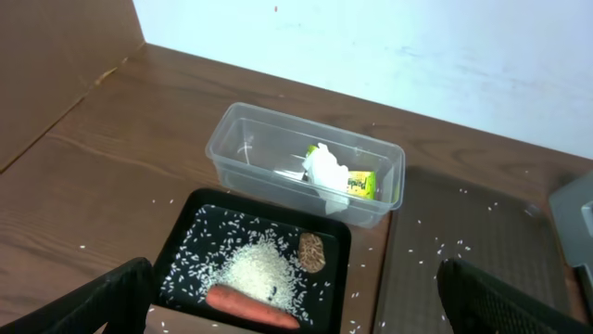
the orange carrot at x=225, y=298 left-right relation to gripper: Left.
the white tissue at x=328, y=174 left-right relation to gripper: Right.
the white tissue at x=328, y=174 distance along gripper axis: 41 cm.
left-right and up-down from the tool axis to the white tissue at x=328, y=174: Right by 5 cm / down by 18 cm.
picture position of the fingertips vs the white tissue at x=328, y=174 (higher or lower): Lower.
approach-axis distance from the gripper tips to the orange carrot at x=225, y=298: 22 cm.
